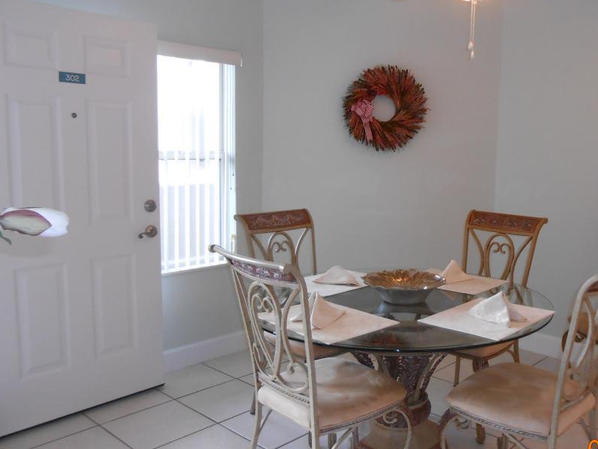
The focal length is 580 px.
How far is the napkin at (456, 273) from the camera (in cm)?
296.5
